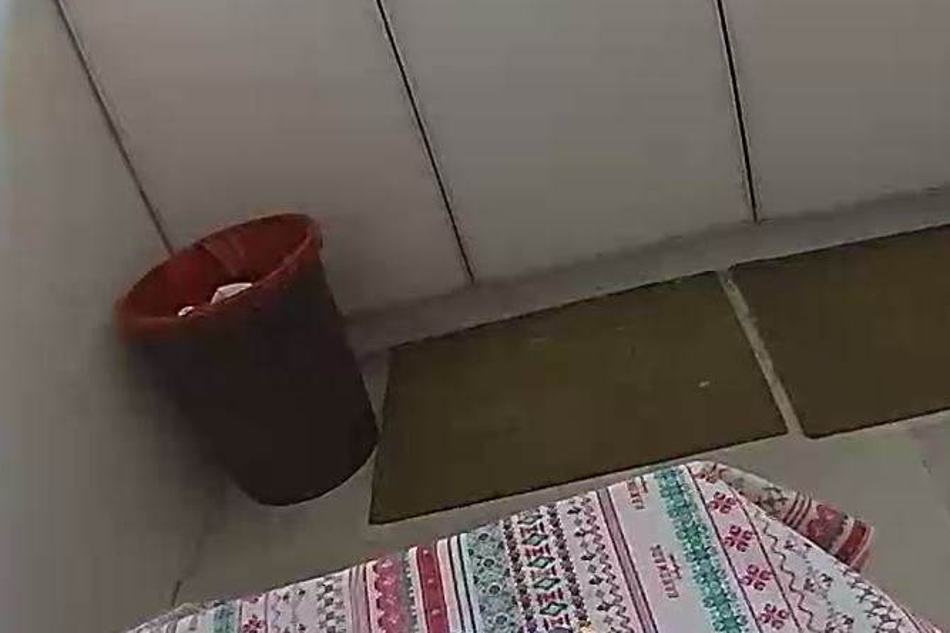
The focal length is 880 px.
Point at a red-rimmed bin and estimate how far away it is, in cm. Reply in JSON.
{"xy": [257, 365], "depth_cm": 96.8}
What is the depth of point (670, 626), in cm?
47.4
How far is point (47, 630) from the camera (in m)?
0.766
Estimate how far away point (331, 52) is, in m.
0.996
